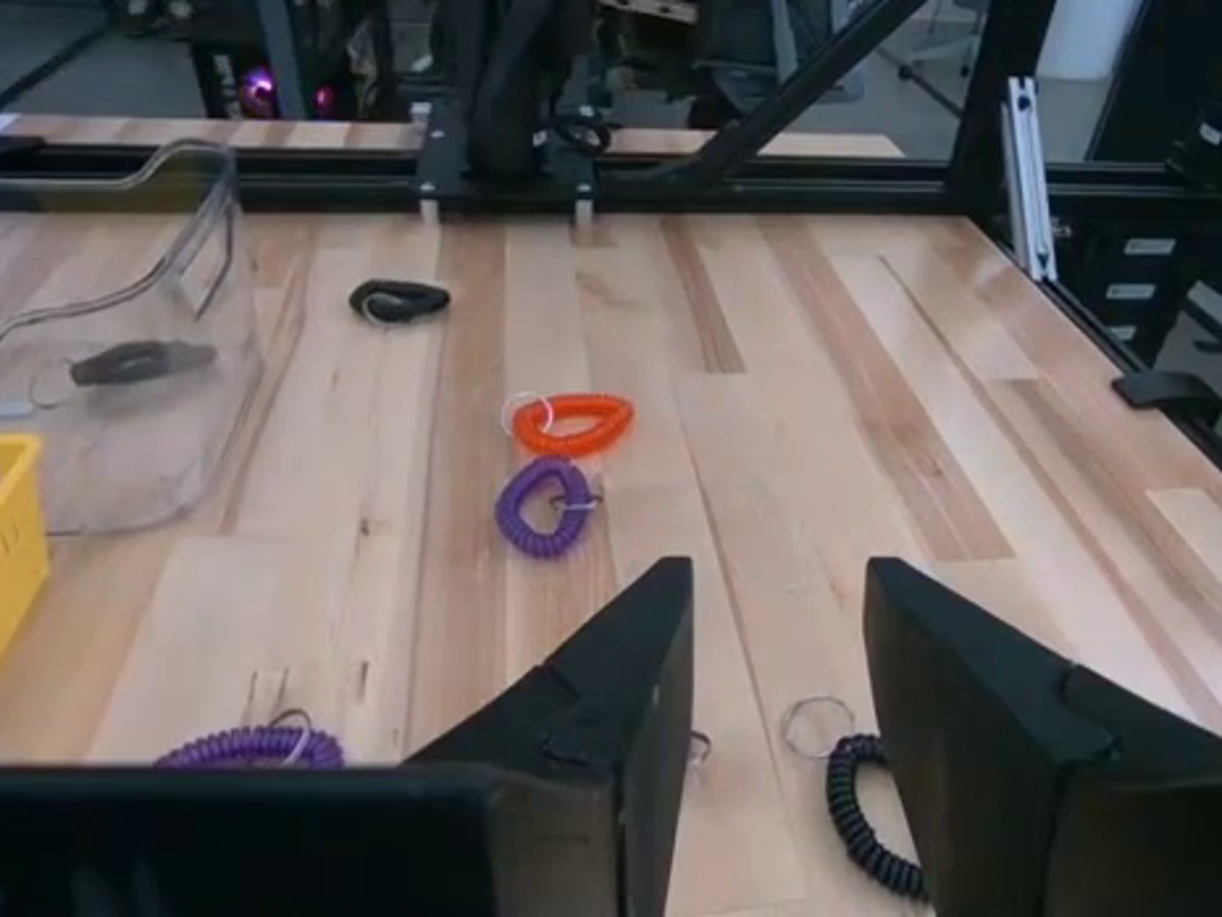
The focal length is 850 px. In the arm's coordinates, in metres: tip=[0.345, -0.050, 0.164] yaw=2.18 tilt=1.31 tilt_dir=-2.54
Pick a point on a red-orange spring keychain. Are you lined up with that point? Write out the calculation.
Red-orange spring keychain: pixel (611, 408)
Going straight down, the gripper lands: below the image
Offset right in the image ≈ -0.056 m
Offset up in the image ≈ 0.290 m
Image right, in the arm's axes = (cos(yaw), sin(yaw)) = (cos(2.18), sin(2.18)) = (-0.572, 0.820)
Image up, in the arm's axes = (-sin(yaw), cos(yaw)) = (-0.820, -0.572)
Move = offset right × image right + offset up × image up = -0.056 × (-0.572, 0.820) + 0.290 × (-0.820, -0.572) = (-0.206, -0.212) m
Target = tip + move = (0.345, -0.050) + (-0.206, -0.212) = (0.139, -0.262) m
Length of the move = √((-0.206)² + (-0.212)²) = 0.296 m
Lined up (within 0.02 m)? 0.296 ≥ 0.02, so no
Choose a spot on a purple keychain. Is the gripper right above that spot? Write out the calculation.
Purple keychain: pixel (540, 545)
Going straight down, the gripper lands: below the image
Offset right in the image ≈ -0.077 m
Offset up in the image ≈ 0.193 m
Image right, in the arm's axes = (cos(yaw), sin(yaw)) = (cos(2.18), sin(2.18)) = (-0.572, 0.820)
Image up, in the arm's axes = (-sin(yaw), cos(yaw)) = (-0.820, -0.572)
Move = offset right × image right + offset up × image up = -0.077 × (-0.572, 0.820) + 0.193 × (-0.820, -0.572) = (-0.114, -0.174) m
Target = tip + move = (0.345, -0.050) + (-0.114, -0.174) = (0.231, -0.224) m
Length of the move = √((-0.114)² + (-0.174)²) = 0.208 m
Lined up (within 0.02 m)? 0.208 ≥ 0.02, so no
